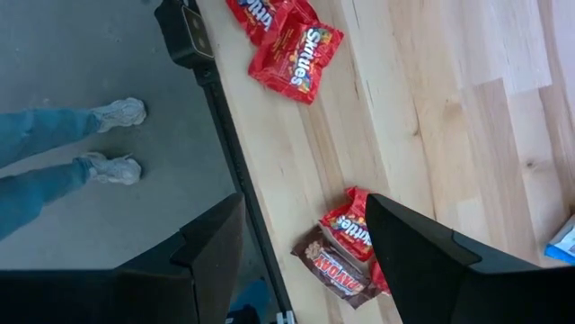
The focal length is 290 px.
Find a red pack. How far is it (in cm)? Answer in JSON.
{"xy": [290, 61], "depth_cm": 28.5}
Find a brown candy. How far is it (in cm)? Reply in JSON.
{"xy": [340, 275], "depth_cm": 30.5}
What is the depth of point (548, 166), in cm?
29.6
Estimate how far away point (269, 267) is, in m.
0.337
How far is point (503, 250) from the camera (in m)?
0.311
